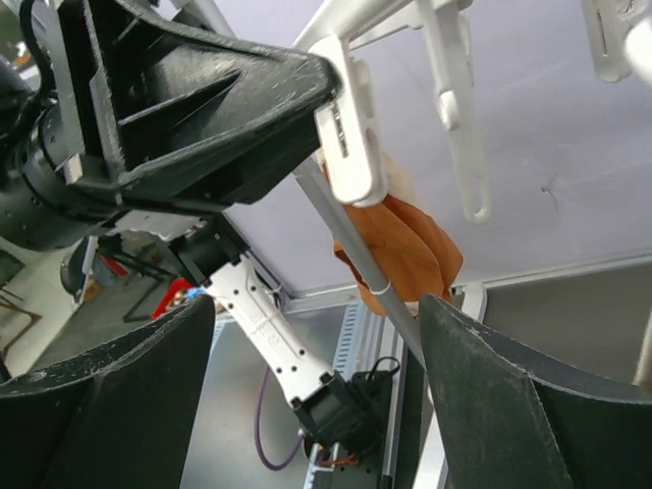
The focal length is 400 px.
<question>Does the grey pole at <359, 256> sit beyond the 20 cm mark from the camera?</question>
<answer>Yes</answer>
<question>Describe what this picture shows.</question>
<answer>A tilted view from a robot's gripper shows a black gripper by a white plastic hanger, with an orange cloth, a metal pole and a white and black robot arm behind them.</answer>
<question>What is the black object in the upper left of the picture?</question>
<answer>It is a robot gripper.</answer>
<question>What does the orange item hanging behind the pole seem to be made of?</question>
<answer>It seems to be made of fabric.</answer>
<question>How long would a straight line from the grey pole at <359, 256> to the spot at <87, 419> be in centimetres?</question>
<answer>Roughly 32.9 cm</answer>
